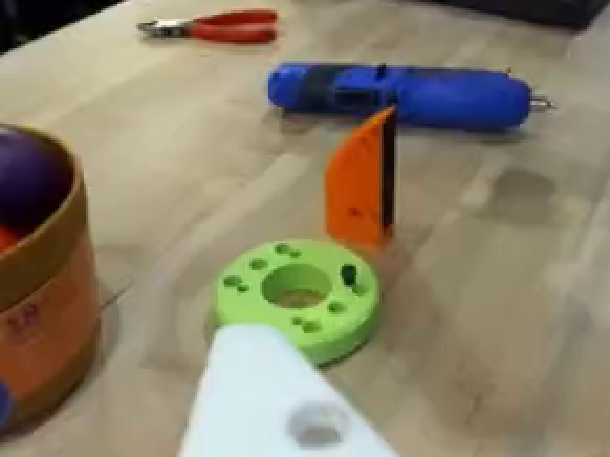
distance from camera to the spot at <122, 143> ... 59.3 cm
nearest to cam (the spot at <252, 426>|the spot at <229, 196>) ... the spot at <252, 426>
depth at the spot at <42, 426> ... 37.2 cm
the spot at <22, 256> camera distance ... 32.2 cm
